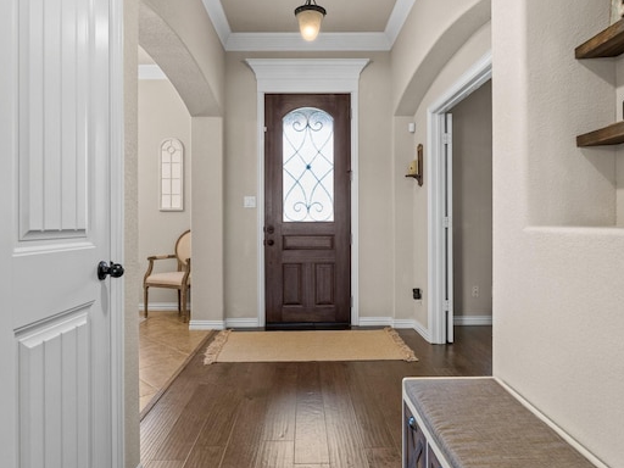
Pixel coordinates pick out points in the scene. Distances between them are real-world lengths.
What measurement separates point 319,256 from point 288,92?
1757 mm

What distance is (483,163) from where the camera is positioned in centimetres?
473

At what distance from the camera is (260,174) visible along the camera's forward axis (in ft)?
15.9

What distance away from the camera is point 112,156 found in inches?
64.3

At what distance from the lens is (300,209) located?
16.1 ft

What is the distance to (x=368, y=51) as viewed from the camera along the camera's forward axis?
4826 mm

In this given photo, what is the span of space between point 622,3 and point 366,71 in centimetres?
359

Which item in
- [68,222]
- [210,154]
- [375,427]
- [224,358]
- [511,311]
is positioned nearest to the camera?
[68,222]

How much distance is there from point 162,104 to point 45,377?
4797 mm

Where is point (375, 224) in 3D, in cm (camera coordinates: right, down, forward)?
(68, -10, 490)

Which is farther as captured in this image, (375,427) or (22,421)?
(375,427)

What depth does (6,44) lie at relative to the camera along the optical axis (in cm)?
104

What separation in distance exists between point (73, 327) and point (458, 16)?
2.68 meters

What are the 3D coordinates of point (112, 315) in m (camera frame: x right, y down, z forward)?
(-0.70, 0.29, 1.65)

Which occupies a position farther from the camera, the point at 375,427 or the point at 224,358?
the point at 224,358

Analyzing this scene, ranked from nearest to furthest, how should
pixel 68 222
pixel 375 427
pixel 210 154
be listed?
pixel 68 222, pixel 375 427, pixel 210 154

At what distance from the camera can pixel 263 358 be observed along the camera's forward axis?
3.68 metres

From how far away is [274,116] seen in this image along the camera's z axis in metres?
4.86

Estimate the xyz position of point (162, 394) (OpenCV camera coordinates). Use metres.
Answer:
(-0.92, 0.99, 2.88)

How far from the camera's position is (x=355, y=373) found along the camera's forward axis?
10.8 ft

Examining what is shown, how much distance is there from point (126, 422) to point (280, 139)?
356 centimetres

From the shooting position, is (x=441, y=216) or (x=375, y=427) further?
(x=441, y=216)

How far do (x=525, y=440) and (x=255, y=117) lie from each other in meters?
4.15
